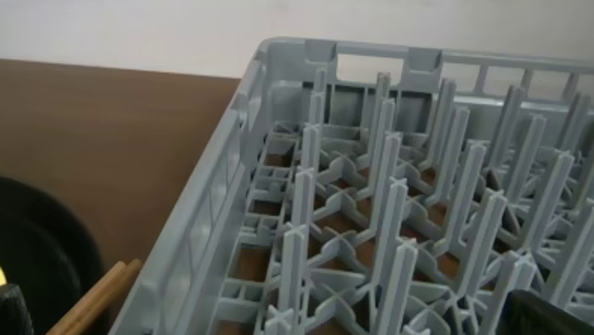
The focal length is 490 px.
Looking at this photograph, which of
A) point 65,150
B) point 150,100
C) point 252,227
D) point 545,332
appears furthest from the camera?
point 150,100

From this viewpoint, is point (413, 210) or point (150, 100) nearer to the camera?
point (413, 210)

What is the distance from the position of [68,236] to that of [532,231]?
1.092 feet

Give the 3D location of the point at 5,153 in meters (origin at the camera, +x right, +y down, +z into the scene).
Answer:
(-0.284, -0.013, 0.456)

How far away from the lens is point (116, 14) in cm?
60.6

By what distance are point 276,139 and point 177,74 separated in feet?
0.78

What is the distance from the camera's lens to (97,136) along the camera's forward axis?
491 millimetres

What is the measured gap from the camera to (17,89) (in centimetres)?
57.4

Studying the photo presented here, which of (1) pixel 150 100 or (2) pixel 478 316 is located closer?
(2) pixel 478 316

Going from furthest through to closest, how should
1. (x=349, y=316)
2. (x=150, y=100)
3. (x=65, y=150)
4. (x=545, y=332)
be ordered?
(x=150, y=100) → (x=65, y=150) → (x=349, y=316) → (x=545, y=332)

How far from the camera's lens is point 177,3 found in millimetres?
592

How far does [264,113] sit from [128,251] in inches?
6.77

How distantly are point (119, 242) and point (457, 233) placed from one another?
0.25 metres

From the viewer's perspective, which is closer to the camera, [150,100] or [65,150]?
[65,150]

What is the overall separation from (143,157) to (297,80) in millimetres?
167

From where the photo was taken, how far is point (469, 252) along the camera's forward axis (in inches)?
12.58

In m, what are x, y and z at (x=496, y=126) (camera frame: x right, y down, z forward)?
(0.175, -0.037, 0.443)

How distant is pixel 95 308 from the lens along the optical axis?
27.6cm

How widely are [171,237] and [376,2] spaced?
17.56 inches

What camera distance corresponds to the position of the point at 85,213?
388 millimetres

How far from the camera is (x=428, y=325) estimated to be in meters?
0.30

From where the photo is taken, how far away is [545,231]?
0.36 metres

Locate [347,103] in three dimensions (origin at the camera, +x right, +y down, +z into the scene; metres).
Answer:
(0.049, -0.064, 0.486)
